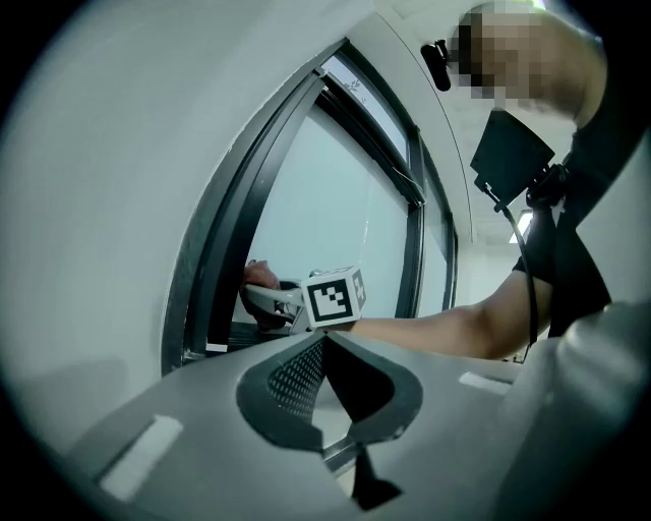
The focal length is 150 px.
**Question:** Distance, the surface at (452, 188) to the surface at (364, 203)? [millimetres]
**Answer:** 2094 millimetres

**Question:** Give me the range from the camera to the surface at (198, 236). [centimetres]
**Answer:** 18.3 centimetres

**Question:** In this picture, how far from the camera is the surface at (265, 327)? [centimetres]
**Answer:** 25.7 centimetres

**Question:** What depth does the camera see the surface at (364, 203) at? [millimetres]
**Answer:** 586 millimetres

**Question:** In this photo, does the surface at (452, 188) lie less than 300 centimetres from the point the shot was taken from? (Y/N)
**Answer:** Y

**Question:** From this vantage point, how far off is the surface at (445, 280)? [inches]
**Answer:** 75.1 inches

